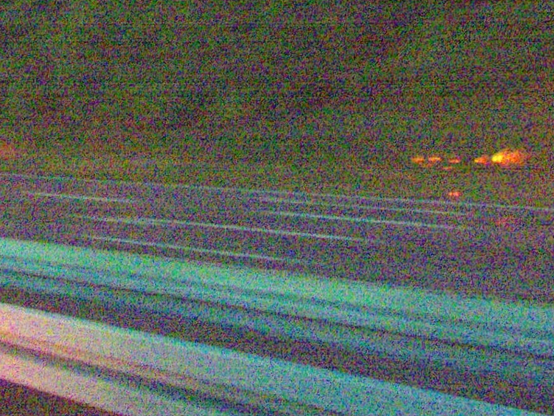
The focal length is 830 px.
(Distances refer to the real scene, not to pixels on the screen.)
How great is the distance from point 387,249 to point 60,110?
2394cm

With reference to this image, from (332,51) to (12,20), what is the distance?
52.0 ft

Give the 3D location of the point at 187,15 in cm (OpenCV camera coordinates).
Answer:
(-275, -572, 2495)

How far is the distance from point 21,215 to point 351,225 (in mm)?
5017

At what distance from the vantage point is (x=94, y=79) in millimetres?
28779

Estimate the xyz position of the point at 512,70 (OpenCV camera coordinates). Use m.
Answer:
(5.61, -3.27, 20.98)

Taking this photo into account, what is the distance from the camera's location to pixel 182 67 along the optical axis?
81.3ft

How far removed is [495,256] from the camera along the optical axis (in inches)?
354

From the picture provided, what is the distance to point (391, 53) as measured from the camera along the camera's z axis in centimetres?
2278

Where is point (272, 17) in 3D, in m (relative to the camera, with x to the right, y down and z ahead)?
(-0.15, -5.60, 25.10)

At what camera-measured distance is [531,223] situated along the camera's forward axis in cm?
1221

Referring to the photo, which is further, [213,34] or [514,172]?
[213,34]

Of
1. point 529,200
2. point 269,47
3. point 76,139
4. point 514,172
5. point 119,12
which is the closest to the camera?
point 529,200

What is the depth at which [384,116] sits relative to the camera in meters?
22.4

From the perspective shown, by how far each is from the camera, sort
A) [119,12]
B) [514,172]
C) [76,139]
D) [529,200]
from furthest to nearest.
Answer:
[76,139]
[119,12]
[514,172]
[529,200]

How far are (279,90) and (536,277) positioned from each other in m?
16.4

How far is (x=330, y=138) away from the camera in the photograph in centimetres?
2240

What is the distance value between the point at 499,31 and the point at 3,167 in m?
14.4

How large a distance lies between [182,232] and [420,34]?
1372 centimetres

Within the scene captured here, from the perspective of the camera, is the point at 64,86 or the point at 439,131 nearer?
the point at 439,131

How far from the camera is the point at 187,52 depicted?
80.0 feet

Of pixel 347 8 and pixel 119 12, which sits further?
pixel 119 12

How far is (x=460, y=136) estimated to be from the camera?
2033 cm
